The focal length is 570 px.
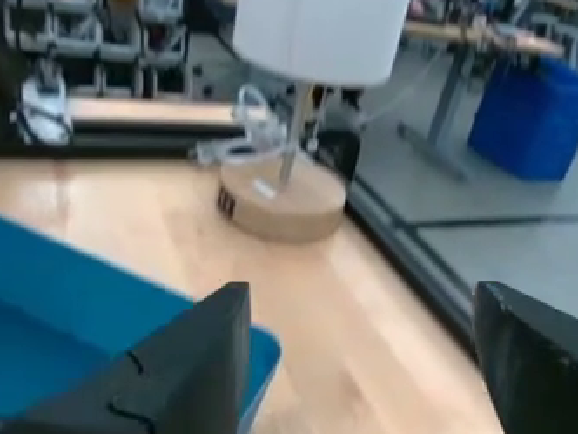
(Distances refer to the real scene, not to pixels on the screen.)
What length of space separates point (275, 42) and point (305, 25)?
31 mm

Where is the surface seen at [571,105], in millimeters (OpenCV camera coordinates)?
(1557, -613, 3022)

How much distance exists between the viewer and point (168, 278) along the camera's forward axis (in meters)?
0.49

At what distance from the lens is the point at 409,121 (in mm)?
3660

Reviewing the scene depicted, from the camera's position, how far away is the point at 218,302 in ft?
0.31

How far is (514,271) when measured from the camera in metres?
2.29

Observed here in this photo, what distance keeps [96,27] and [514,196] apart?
2190 mm

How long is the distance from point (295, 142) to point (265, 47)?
0.13 m

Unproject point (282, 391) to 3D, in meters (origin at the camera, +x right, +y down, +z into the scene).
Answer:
(-0.004, 0.124, 0.403)

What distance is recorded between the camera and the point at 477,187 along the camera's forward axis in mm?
2968

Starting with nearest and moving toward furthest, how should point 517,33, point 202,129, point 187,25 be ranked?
point 202,129, point 187,25, point 517,33

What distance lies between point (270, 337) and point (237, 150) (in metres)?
0.36

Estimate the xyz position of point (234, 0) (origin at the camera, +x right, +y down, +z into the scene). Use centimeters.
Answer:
(-21.7, -86.0, 223.2)

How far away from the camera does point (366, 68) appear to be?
0.49 meters

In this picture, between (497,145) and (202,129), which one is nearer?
(202,129)

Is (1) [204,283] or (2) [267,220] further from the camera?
(2) [267,220]

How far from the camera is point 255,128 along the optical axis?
25.84 inches

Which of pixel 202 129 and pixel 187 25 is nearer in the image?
pixel 202 129

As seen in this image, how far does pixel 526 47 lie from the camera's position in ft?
9.06

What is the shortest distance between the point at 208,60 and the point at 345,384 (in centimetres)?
307.1

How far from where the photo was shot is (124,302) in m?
0.38

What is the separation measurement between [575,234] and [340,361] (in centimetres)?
265.0

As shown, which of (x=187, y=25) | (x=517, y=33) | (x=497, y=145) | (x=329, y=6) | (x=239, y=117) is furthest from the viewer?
(x=497, y=145)
